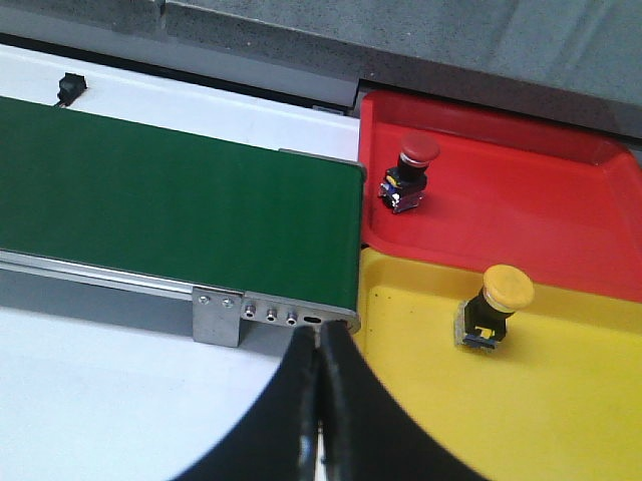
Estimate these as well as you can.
Tell me which of pixel [157, 332] and pixel [194, 27] is more distant from the lens. pixel [194, 27]
What's the straight distance from pixel [194, 27] over to pixel [532, 449]? ~502 millimeters
How big is the depth gap between pixel [608, 85] and pixel [321, 343]? ~457 millimeters
Could you work out the distance between pixel [342, 62] and pixel [157, 332]? ~343 millimeters
In three-dimensional space, how far apart are pixel [608, 85] and pixel [321, 343]? ~590 millimeters
distance from camera to pixel [532, 449]? ~358 millimeters
